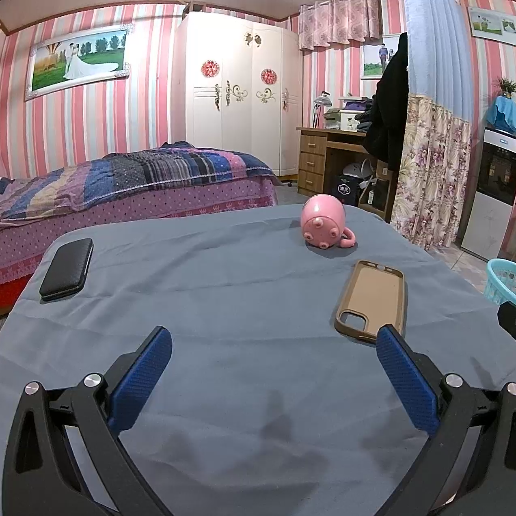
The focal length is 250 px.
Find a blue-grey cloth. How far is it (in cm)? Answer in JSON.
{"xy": [232, 292], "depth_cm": 30.2}
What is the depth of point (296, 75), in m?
2.655
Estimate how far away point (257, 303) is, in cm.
28.6
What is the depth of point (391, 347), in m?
0.098
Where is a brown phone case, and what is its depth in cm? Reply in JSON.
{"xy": [372, 301], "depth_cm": 28.9}
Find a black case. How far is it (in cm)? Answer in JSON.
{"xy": [66, 269], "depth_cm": 29.5}
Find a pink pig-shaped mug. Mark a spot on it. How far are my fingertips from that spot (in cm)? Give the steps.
Where the fingertips would meet: pixel (271, 323), depth ≈ 13.1 cm
Pink pig-shaped mug: pixel (323, 221), depth ≈ 38.6 cm
Forward = object depth - fingertip depth = 38.6 - 13.1 = 25.5 cm
Right of the fingertips ≈ 8.1 cm
Down from the fingertips ≈ -9.2 cm
Total distance = sqrt(forward^2 + right^2 + down^2) = sqrt(25.5^2 + 8.1^2 + (-9.2)^2) = 28.3 cm
